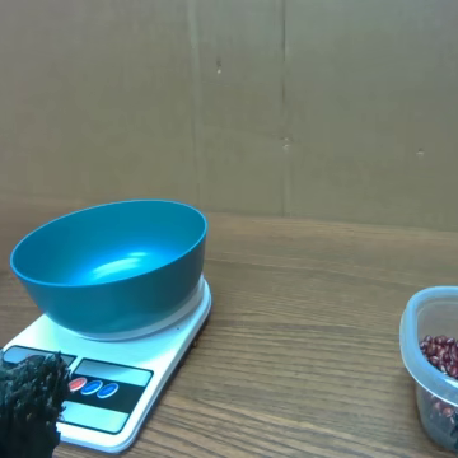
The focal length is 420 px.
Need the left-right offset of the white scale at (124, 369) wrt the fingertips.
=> Should be 0.117 m left.
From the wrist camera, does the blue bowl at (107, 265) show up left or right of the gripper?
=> Left, as far as I can tell.
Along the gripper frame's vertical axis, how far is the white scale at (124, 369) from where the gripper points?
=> Move the gripper 0.170 m down.
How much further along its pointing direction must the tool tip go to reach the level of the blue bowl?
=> 0.305 m or so.
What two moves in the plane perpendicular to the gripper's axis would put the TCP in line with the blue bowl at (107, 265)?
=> The gripper should go 0.172 m left and 0.145 m down.
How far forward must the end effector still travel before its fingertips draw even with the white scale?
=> Approximately 0.180 m.
